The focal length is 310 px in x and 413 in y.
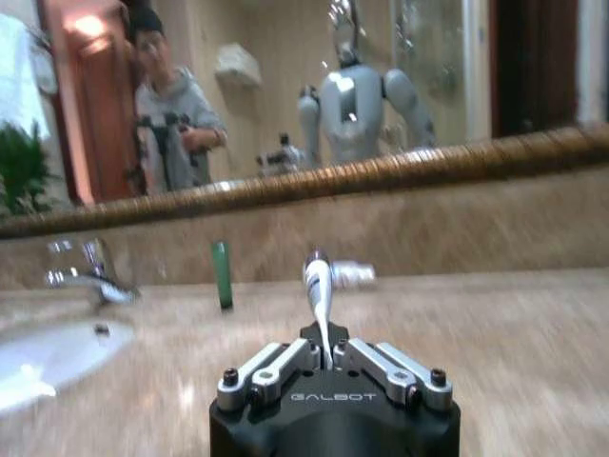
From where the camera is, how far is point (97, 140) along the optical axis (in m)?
2.362

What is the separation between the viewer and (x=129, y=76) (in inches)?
87.21

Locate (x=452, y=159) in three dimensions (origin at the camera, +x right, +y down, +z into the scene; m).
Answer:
(0.250, -0.096, 0.531)

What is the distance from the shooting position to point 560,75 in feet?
3.682

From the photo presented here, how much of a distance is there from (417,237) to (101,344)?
0.585 metres

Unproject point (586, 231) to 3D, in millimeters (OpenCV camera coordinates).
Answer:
(452, -3, 496)

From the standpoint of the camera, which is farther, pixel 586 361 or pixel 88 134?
pixel 88 134

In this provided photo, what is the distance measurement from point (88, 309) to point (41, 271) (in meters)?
0.342

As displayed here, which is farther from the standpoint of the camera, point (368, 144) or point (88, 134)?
point (88, 134)

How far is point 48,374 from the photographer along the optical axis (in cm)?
47.0

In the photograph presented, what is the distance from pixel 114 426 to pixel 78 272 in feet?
1.468

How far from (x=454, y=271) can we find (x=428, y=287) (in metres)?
0.066

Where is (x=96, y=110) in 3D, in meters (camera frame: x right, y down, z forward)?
(-1.597, -0.704, 2.348)

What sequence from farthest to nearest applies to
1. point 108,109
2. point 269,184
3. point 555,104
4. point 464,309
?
point 108,109, point 555,104, point 269,184, point 464,309

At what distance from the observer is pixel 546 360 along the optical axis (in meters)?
0.325

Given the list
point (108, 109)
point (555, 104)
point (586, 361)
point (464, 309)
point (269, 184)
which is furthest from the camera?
point (108, 109)

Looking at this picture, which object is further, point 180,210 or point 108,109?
point 108,109

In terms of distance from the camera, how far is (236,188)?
2.191 ft

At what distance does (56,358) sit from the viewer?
1.702 ft

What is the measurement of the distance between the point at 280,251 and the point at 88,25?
2576 millimetres

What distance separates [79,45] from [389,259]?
281.9 cm

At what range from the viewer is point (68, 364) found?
49.1 centimetres

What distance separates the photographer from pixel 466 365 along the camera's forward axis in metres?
0.338
